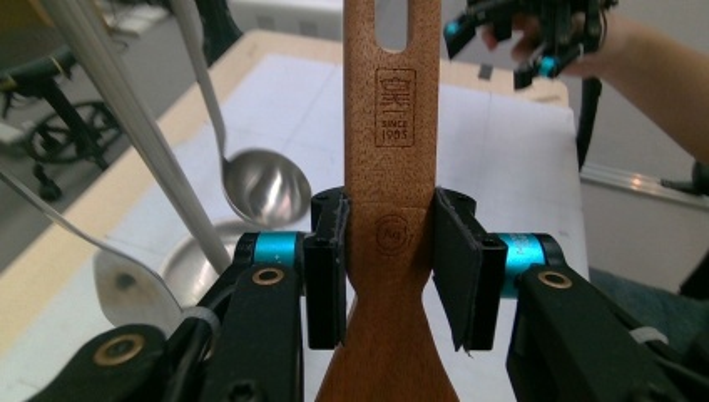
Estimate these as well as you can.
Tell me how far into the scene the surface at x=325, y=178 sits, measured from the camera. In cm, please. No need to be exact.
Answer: roughly 45 cm
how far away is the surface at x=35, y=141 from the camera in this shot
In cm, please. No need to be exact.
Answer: roughly 129 cm
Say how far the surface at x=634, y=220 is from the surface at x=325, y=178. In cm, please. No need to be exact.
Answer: roughly 122 cm
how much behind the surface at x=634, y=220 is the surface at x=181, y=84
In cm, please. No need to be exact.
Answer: roughly 46 cm
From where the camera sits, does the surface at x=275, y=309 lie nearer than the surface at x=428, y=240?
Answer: yes
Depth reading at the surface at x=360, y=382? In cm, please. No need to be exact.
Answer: roughly 9 cm
